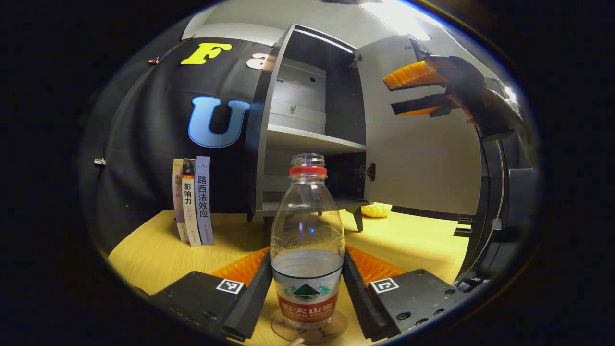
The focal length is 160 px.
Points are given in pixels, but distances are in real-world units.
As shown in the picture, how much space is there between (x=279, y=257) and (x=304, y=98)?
0.76m

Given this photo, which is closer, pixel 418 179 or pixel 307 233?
pixel 307 233

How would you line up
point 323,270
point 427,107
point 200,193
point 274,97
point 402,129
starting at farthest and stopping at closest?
1. point 274,97
2. point 402,129
3. point 200,193
4. point 427,107
5. point 323,270

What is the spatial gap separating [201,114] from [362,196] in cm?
83.9

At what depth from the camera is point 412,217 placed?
650mm

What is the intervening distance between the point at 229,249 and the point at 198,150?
527 mm

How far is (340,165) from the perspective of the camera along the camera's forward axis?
0.64 metres

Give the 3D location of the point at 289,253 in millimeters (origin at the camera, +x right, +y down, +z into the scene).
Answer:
(-11, 62, 94)

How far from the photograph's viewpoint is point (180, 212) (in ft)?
0.95

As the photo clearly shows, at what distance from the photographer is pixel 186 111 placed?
0.52 metres

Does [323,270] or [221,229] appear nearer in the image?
[323,270]

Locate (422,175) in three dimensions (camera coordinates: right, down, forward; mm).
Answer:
(320, 0, 335)

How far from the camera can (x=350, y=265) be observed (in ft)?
0.31

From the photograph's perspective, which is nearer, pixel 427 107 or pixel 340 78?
pixel 427 107

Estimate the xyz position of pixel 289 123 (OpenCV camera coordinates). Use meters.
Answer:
(-0.075, -0.259, 0.644)

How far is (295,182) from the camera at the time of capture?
0.12 m

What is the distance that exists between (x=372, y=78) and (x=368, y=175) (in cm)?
45.6

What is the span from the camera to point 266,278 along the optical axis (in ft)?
0.30

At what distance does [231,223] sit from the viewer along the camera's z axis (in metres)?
0.54

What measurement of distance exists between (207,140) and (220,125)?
103mm

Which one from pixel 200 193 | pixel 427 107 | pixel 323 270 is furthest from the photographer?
pixel 200 193

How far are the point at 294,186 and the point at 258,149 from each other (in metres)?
0.24

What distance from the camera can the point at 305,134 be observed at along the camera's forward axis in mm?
363
